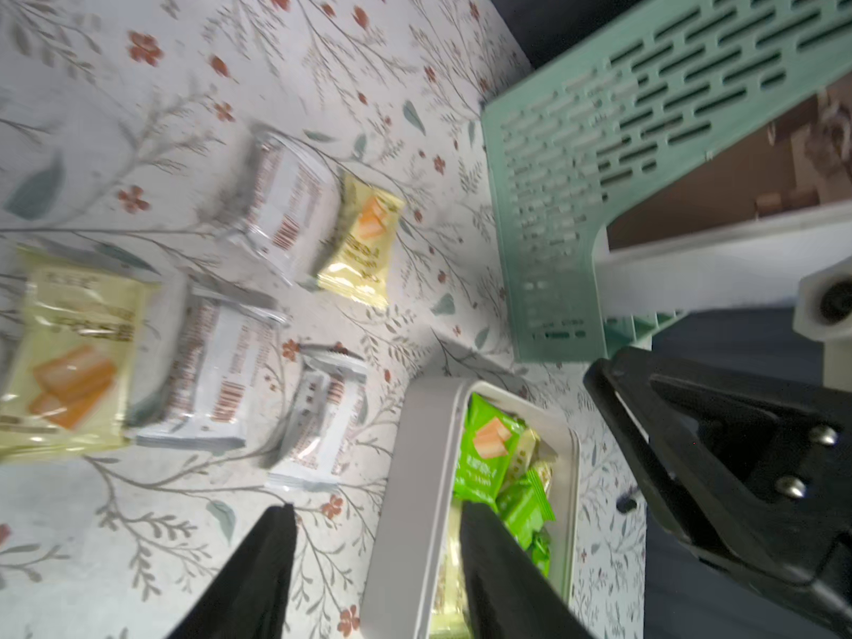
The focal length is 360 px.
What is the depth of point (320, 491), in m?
0.223
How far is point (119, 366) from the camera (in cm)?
15.9
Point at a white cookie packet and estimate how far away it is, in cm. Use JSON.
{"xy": [329, 402], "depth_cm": 22.1}
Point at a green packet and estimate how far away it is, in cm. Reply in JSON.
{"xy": [524, 509], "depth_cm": 29.8}
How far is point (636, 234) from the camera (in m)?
0.296
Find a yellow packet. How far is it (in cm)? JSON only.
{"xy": [354, 273], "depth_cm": 24.5}
